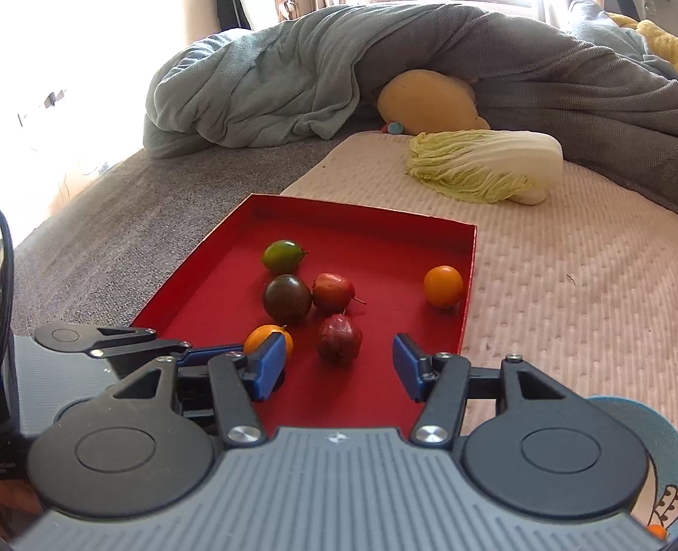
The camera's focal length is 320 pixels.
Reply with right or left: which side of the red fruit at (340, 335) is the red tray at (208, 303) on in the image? left
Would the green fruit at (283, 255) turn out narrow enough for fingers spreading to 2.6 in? yes
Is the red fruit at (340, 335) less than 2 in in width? yes
